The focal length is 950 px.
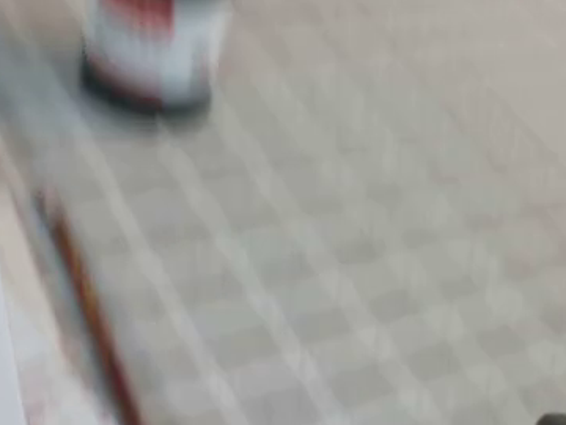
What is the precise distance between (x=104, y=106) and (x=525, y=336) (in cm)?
28.0

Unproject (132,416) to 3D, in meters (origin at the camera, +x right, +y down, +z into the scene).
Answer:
(-0.067, 0.091, 0.418)

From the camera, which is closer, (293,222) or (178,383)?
(178,383)

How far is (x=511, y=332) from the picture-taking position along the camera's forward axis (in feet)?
1.730

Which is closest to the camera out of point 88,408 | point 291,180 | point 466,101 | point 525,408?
point 88,408

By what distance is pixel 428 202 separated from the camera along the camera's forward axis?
0.599 meters

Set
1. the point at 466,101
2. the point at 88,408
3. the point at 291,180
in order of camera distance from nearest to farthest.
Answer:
1. the point at 88,408
2. the point at 291,180
3. the point at 466,101

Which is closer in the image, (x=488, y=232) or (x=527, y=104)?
(x=488, y=232)

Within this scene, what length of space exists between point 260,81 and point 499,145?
16.9cm

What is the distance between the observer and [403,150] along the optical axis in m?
0.634

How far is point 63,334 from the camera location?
0.445 meters

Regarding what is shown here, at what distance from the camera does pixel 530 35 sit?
79.0 centimetres

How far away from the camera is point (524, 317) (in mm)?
540

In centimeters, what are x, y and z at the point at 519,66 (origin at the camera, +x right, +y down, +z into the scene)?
(18.0, -11.0, 75.1)

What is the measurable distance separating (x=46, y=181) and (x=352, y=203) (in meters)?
0.181

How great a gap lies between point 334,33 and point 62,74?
217mm

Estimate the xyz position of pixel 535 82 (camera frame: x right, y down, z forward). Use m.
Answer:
(0.189, -0.097, 0.739)

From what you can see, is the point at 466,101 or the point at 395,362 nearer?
the point at 395,362

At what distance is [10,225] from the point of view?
488 millimetres

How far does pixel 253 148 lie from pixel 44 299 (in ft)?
0.622

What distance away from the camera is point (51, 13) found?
2.097 ft

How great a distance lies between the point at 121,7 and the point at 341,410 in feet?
0.824

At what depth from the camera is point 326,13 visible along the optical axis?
73.4 centimetres
